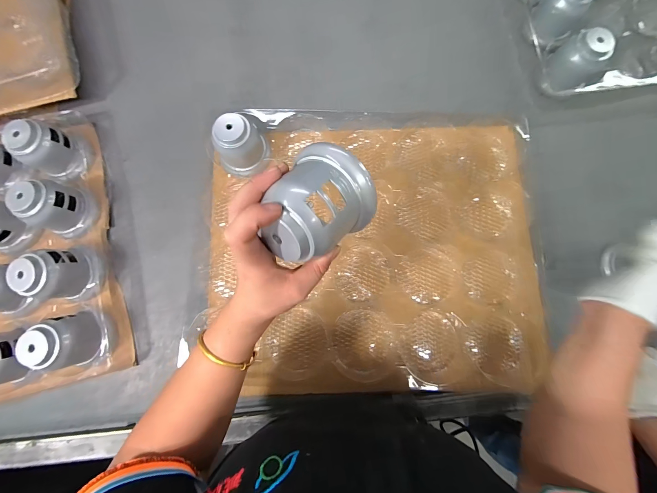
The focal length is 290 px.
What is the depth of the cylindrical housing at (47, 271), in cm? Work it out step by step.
Endpoints: (5, 277), (101, 271)
True size ≈ 14.5 cm
Size in pixels = √((101 - 5)² + (277 - 271)²) = 96 px
Distance = focal length × true size / size in pixels = 290 × 14.5 / 96 = 43.8 cm
